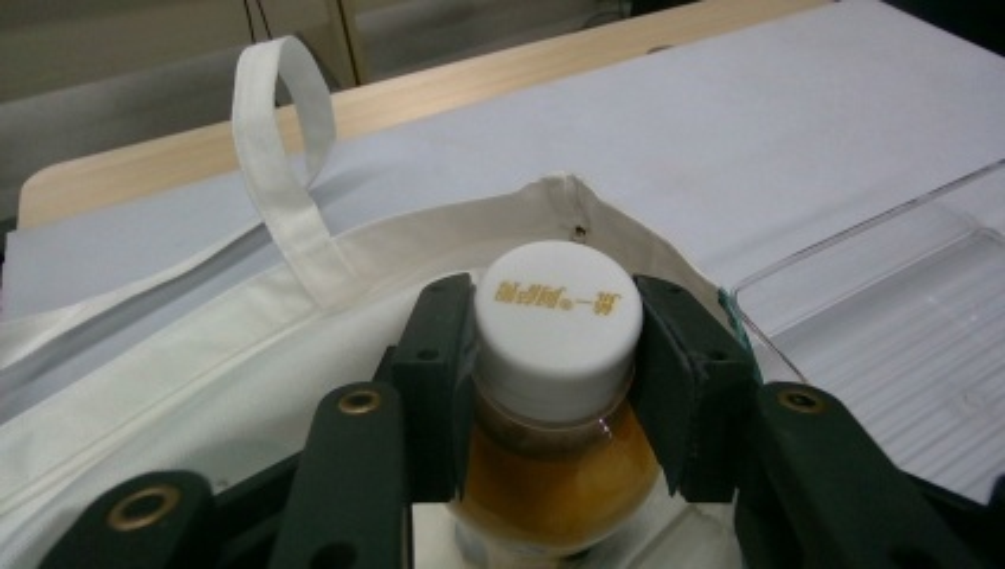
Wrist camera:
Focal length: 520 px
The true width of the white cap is 2.7 centimeters.
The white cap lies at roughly 9.2 centimeters from the camera.
